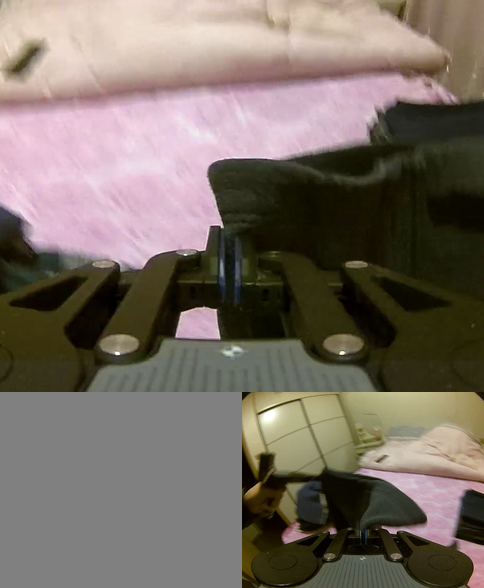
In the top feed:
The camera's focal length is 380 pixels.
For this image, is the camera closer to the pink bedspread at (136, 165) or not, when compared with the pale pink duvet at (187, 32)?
Yes
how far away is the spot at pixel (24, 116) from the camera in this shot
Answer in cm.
85.7 cm
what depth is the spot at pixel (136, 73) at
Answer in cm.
88.2 cm
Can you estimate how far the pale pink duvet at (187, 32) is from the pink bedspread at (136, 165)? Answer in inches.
16.2 in
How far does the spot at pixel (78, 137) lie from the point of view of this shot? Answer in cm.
79.1 cm
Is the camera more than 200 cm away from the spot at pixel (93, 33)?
No
